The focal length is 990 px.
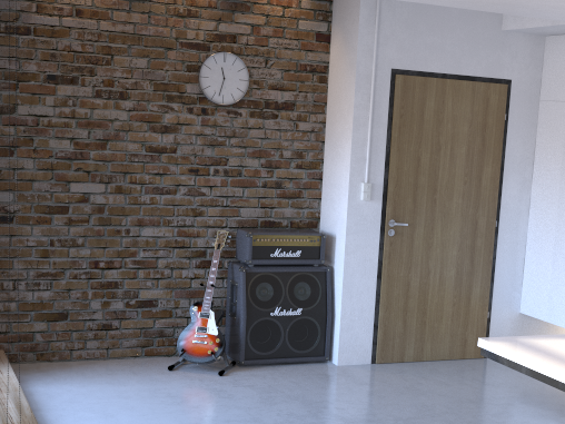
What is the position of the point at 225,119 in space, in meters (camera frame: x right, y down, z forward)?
(-0.40, -0.64, 7.05)

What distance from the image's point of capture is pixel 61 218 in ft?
22.0

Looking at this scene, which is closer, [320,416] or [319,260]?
[320,416]

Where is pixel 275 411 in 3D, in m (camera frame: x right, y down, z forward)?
(-0.04, 1.20, 5.88)

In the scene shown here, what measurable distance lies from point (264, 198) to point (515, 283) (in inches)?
81.4

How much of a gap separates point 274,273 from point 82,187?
1.42 m

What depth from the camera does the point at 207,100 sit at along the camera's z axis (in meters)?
6.98

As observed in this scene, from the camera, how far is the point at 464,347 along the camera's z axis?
7.42 m

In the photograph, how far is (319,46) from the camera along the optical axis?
7.24 metres

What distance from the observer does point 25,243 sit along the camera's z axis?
664cm

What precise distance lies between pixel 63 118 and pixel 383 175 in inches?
86.6

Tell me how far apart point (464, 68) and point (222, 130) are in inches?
70.9

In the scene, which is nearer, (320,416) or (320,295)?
(320,416)

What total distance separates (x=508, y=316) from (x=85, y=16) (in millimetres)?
3790

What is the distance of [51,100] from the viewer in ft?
21.7

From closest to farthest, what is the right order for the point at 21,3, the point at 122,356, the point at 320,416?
the point at 320,416
the point at 21,3
the point at 122,356

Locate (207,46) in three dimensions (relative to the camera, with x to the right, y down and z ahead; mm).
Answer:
(-509, -1133, 6945)

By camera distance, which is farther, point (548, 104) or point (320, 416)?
point (548, 104)

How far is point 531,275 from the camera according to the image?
7.46m

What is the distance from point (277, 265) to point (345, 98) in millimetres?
1273

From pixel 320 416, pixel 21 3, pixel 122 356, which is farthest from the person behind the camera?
pixel 122 356

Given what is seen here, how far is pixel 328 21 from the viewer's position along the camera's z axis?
285 inches

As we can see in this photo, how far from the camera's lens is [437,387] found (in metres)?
6.57
